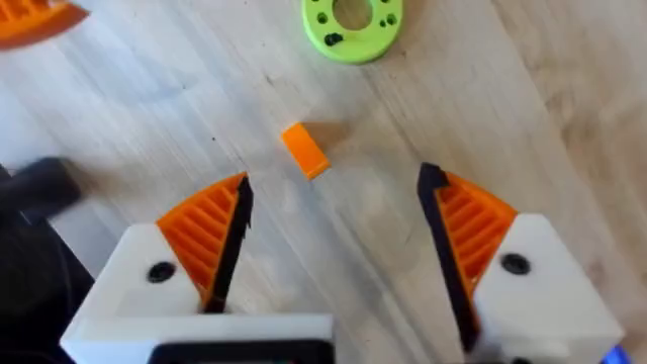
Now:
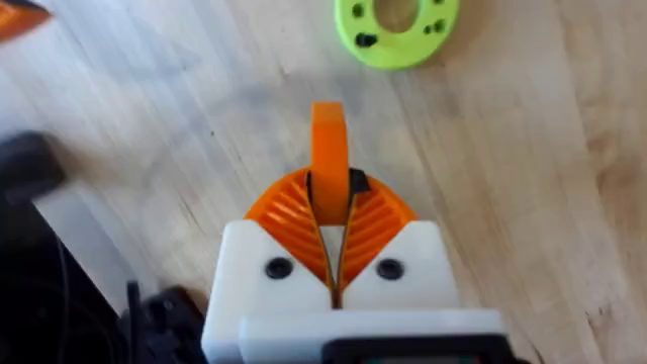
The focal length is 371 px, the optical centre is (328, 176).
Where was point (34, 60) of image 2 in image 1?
[54, 96]
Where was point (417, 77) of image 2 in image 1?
[384, 66]
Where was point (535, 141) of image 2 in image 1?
[498, 108]
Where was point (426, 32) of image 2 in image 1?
[382, 26]
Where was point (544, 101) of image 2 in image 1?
[498, 72]
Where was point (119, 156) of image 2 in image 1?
[132, 172]
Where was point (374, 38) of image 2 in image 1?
[340, 37]
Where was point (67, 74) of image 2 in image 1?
[82, 105]
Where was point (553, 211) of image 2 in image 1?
[530, 170]
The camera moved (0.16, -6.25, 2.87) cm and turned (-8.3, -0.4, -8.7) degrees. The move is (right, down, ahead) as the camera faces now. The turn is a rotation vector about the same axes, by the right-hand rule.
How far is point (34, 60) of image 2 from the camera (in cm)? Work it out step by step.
Match in image 1: (54, 96)
Lens distortion: small
Without the rotation = (54, 96) rotated by (8.3, 0.4, 8.7) degrees = (64, -5)
Shift in y = -5 - 60 = -65 px
Pixels from centre = -5 - 176 = -181 px
Depth = (focal length * move down - pixels from centre * move ahead) / shift = (371 * (-6.25) - (-181) * 2.87) / (-65) = (-2318.75 - (-519.47)) / (-65) = -1799.28 / (-65) = 27.7 cm
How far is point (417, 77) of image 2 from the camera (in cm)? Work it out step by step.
Match in image 1: (384, 66)
Lens distortion: small
Without the rotation = (384, 66) rotated by (8.3, 0.4, 8.7) degrees = (411, 15)
Shift in y = 15 - 77 = -62 px
Pixels from centre = 15 - 176 = -161 px
Depth = (focal length * move down - pixels from centre * move ahead) / shift = (371 * (-6.25) - (-161) * 2.87) / (-62) = (-2318.75 - (-462.07)) / (-62) = -1856.68 / (-62) = 29.9 cm
